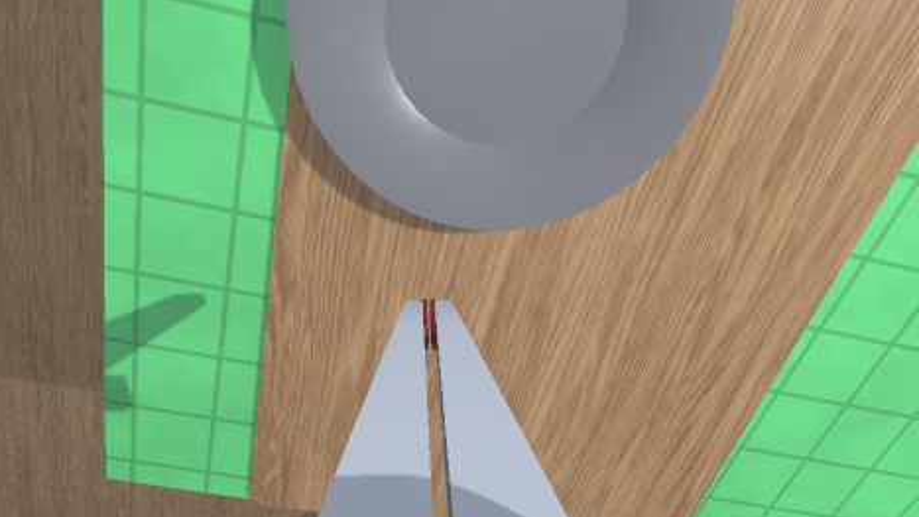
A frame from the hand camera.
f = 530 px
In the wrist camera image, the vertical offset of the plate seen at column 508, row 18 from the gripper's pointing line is 75 millimetres up.
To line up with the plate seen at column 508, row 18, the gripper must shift right.
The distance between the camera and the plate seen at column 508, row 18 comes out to 216 millimetres.
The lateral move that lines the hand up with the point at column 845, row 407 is 255 millimetres right.
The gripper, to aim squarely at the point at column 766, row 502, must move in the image down.
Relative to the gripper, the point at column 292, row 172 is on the left.
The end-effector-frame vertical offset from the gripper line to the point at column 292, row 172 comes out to 8 millimetres up.
